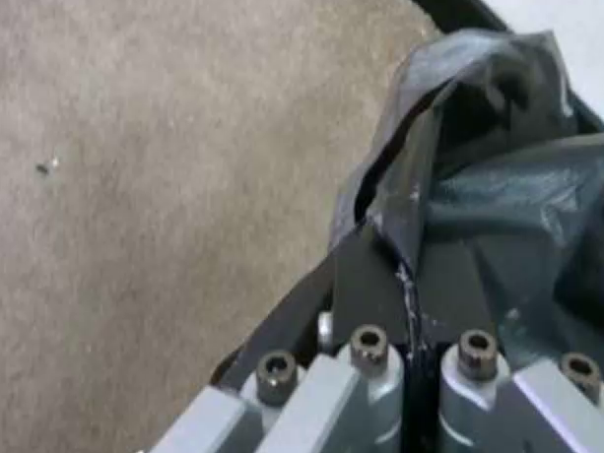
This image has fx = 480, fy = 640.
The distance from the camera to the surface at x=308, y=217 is 45.5 cm.
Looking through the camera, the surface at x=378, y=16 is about 54.8 cm away.
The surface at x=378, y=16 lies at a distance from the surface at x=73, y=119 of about 32.9 cm.
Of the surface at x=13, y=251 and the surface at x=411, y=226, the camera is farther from the surface at x=13, y=251.
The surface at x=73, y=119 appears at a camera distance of 46.8 cm.
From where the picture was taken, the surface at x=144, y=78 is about 48.8 cm away.
